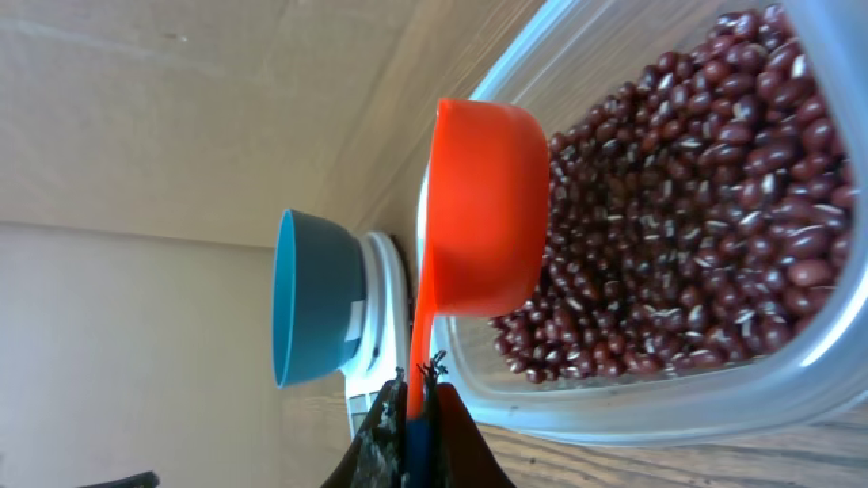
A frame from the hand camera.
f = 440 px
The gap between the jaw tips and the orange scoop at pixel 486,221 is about 41 mm.
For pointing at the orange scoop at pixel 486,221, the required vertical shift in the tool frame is up.
